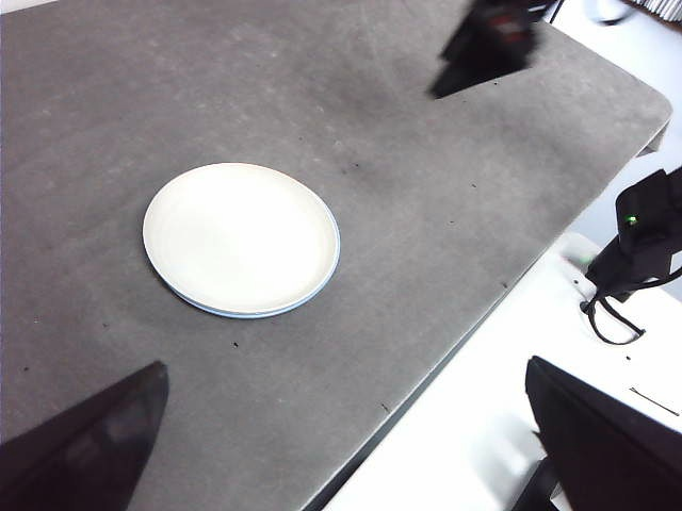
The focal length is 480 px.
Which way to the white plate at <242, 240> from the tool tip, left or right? Left
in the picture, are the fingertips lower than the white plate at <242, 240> Yes
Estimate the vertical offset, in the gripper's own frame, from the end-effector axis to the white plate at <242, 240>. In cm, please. 10.0 cm down
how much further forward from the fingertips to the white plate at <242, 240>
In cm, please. 40.4 cm
